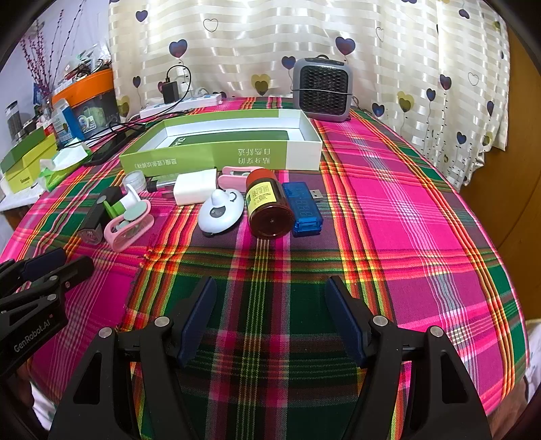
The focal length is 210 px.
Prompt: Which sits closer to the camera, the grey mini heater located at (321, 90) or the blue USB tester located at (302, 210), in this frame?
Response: blue USB tester

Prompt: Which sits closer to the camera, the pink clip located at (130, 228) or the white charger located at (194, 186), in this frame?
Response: pink clip

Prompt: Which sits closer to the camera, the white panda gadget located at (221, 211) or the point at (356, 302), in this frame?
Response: point at (356, 302)

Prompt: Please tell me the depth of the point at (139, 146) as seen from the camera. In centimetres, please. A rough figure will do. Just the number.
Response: 23

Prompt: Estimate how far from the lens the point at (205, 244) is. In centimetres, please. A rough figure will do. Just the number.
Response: 15

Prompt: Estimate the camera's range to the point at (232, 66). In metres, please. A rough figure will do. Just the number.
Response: 0.49

